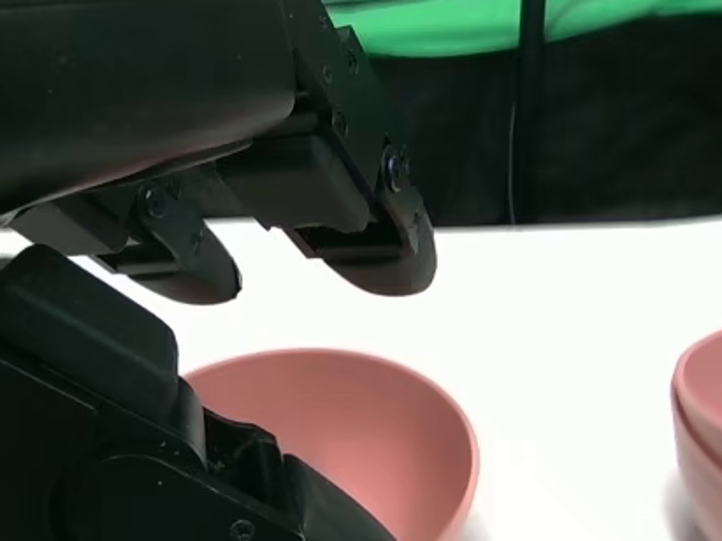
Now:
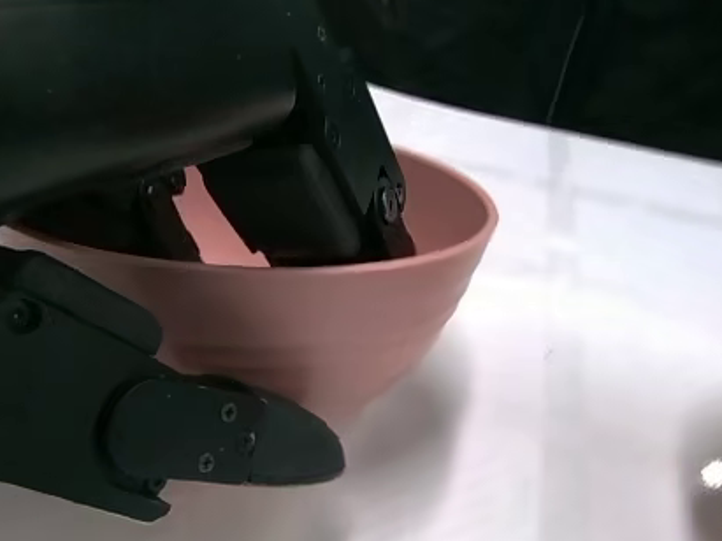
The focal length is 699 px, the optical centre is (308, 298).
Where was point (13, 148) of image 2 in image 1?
on the gripper
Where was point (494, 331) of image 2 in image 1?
[498, 437]
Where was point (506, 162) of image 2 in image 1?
[478, 273]
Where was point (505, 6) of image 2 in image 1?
[445, 112]
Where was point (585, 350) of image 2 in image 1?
[575, 434]
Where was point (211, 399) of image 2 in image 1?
on the gripper
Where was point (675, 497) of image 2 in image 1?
out of view
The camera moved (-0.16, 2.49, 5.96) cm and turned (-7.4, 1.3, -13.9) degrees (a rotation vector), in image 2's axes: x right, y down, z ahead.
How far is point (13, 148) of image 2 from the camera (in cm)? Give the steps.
Match in image 1: it moves with the camera, so can't triangulate
Depth ≈ 6.1 cm
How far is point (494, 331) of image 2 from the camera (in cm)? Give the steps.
Match in image 1: (498, 437)
Lens distortion: small
Corrected for the turn = (498, 437) rotated by (7.4, -1.3, 13.9) degrees = (450, 384)
Disparity in y = 384 - 331 = 53 px
Pixels from centre = 384 - 298 = 86 px
Depth = (focal length × move down - pixels from centre × move ahead) / disparity = (699 × 2.49 - 86 × 5.96) / 53 = (1740.51 - 512.56) / 53 = 1227.95 / 53 = 23.2 cm
